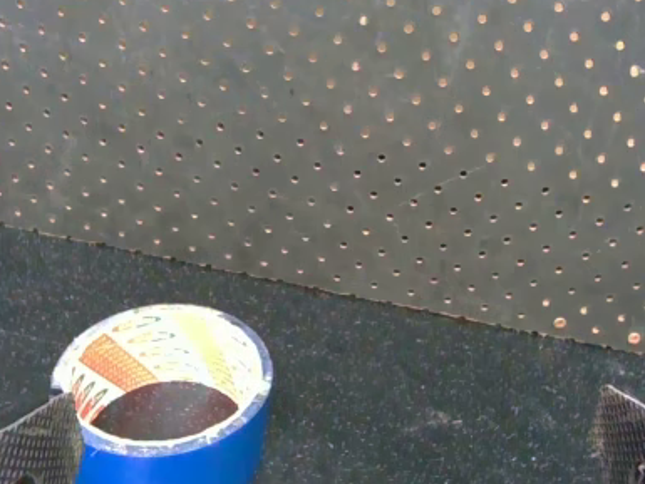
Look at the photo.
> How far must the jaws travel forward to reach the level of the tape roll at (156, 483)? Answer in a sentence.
Counting only the direction the gripper points, the tape roll at (156, 483) is ahead of the jaw tips by 67 mm.
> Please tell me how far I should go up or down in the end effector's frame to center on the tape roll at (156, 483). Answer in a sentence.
The up/down move of the end effector in its own frame that lines it up with the tape roll at (156, 483) is 114 mm down.
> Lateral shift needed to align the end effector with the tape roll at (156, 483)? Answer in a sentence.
Seen from the wrist camera, the tape roll at (156, 483) is offset from the fingertips by 72 mm left.
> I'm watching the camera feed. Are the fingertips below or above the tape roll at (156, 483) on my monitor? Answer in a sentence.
In the frame, the fingertips are above the tape roll at (156, 483).
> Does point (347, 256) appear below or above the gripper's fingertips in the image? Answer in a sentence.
Point (347, 256) appears above the gripper's fingertips in the image.
